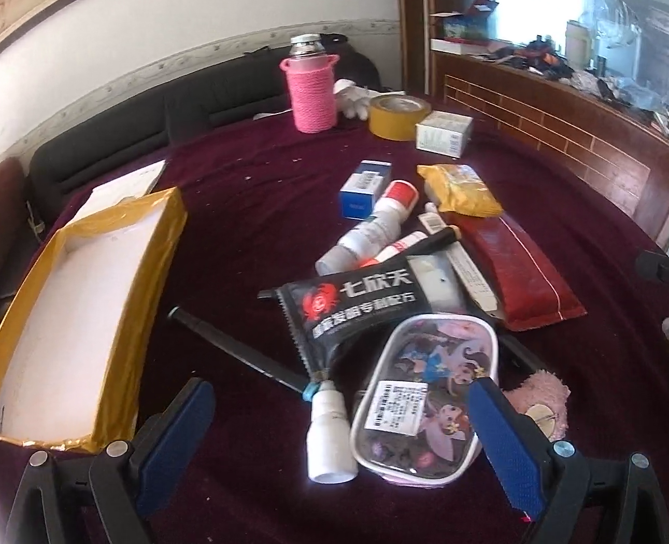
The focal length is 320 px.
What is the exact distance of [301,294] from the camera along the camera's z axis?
0.712ft

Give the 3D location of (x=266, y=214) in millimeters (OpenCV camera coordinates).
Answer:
(-77, -66, 353)

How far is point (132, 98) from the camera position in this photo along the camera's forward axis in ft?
3.609

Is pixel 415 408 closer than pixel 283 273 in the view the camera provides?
Yes

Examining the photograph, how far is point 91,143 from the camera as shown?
3.431 ft

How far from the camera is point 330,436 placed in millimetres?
154

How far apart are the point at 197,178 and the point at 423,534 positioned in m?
0.511

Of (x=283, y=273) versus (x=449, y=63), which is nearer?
(x=283, y=273)

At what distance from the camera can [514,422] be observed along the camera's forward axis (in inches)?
2.89

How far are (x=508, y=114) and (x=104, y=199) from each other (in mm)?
1209

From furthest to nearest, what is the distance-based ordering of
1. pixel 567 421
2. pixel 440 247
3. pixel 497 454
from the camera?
1. pixel 440 247
2. pixel 567 421
3. pixel 497 454

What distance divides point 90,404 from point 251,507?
16.2cm

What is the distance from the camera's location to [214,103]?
119.8cm

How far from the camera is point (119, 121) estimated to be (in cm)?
107.1

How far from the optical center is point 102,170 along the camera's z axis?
109.9 centimetres

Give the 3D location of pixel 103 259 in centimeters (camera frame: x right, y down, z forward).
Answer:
(-29.6, -2.1, 32.9)

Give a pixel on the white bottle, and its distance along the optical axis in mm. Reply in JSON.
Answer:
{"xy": [329, 438], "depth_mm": 153}

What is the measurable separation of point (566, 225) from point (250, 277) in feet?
1.156

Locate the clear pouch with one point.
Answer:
(420,399)
